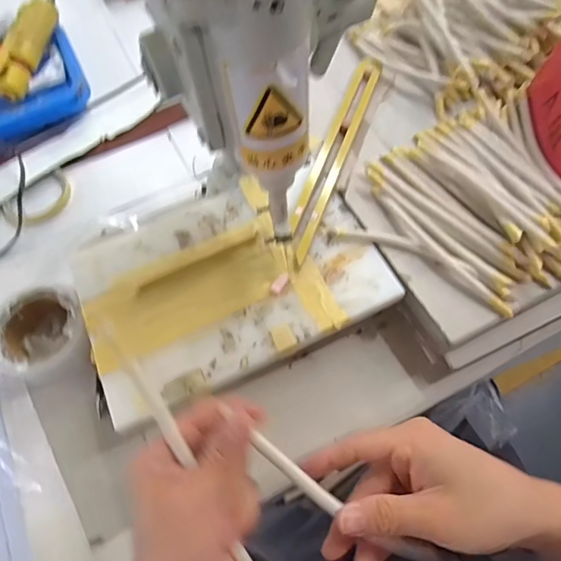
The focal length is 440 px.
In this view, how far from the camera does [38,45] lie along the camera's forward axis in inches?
25.23

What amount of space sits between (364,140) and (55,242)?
0.41 m

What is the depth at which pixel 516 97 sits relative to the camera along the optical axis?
50.3cm

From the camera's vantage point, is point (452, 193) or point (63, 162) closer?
point (452, 193)

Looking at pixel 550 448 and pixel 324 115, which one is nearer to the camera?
pixel 324 115

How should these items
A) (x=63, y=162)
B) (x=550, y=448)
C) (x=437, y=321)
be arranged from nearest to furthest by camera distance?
1. (x=437, y=321)
2. (x=63, y=162)
3. (x=550, y=448)

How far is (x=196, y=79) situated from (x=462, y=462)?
11.33 inches

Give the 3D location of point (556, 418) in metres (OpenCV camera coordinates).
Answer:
(0.676, 0.340, 1.069)

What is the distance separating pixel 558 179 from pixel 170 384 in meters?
0.43

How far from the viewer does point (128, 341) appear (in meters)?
0.41

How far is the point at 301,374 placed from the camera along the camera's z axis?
18.29 inches

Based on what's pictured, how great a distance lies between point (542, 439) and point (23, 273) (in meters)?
1.19

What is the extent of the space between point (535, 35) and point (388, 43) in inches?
6.69

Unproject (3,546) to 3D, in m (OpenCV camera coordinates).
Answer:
(-0.259, 0.249, 0.408)

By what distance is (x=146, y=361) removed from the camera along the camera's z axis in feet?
1.33

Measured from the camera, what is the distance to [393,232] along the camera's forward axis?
1.501 ft

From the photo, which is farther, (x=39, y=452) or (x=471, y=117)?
(x=471, y=117)

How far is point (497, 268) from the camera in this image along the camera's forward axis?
42.2cm

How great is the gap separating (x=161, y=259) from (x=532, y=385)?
39.85 inches

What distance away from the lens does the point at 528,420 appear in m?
1.11

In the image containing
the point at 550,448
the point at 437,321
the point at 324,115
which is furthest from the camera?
the point at 550,448

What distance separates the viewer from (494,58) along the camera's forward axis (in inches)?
20.74

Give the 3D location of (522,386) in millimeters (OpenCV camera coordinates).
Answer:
(608, 265, 1094)
